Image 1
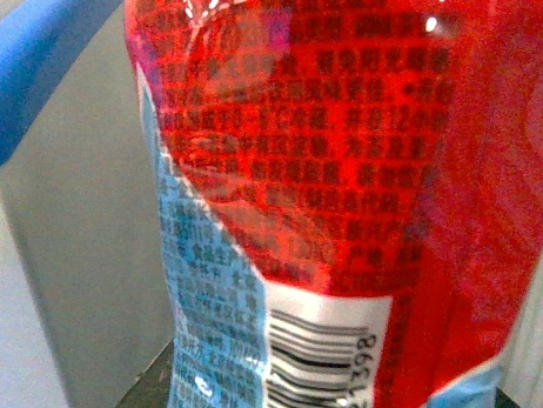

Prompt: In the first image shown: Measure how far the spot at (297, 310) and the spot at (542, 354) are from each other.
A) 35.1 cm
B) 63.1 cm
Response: B

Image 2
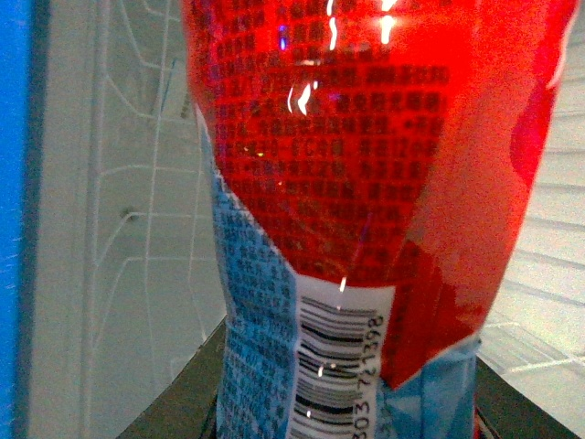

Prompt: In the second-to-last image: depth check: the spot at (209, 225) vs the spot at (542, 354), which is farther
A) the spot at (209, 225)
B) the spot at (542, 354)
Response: B

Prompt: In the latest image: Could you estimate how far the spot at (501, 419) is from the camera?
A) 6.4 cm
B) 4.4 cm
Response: A

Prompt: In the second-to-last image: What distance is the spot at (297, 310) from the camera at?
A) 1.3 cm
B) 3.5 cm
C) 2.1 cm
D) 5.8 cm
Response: D

